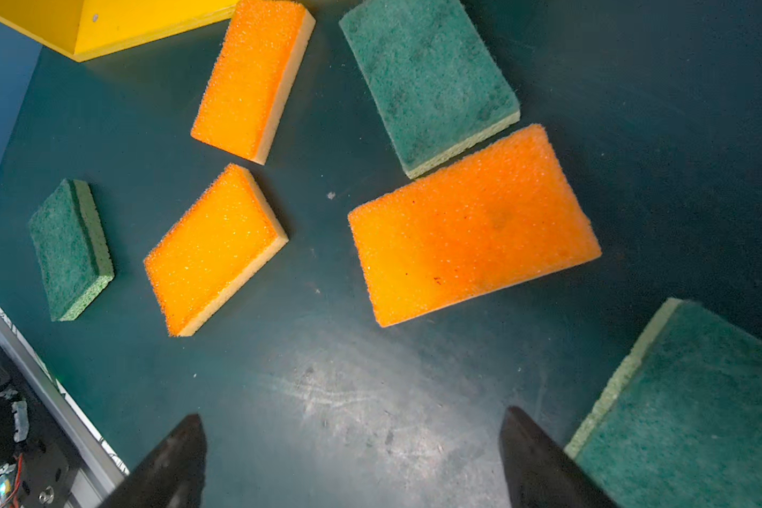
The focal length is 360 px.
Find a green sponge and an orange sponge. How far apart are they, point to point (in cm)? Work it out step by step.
Green sponge: at (444, 97), depth ≈ 20.9 cm
Orange sponge: at (487, 224), depth ≈ 18.9 cm
Difference across the image ≈ 7.1 cm
Depth difference = 20.9 − 18.9 = 2.0 cm
Distance = √(difference across the image² + depth difference²) = √(7.1² + 2.0²) = 7.4 cm
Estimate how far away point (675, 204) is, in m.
0.173
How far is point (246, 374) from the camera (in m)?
0.263
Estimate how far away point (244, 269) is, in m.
0.258
